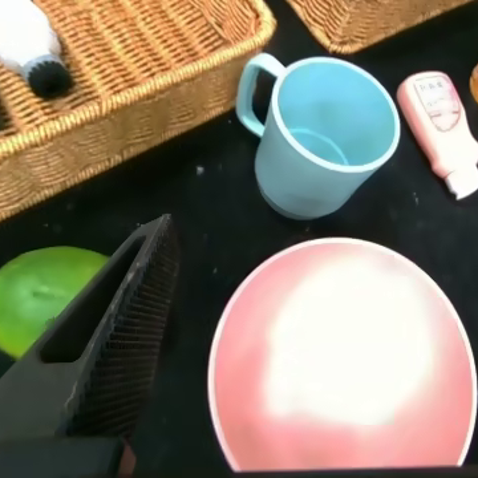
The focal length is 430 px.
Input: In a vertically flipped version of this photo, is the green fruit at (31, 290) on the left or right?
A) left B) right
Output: A) left
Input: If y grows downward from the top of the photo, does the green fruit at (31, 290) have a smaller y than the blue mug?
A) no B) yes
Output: A) no
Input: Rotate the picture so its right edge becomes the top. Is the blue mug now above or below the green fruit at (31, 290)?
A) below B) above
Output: B) above
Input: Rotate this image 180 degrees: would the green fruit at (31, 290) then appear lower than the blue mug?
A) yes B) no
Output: B) no
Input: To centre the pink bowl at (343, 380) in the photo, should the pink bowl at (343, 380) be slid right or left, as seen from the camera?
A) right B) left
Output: B) left
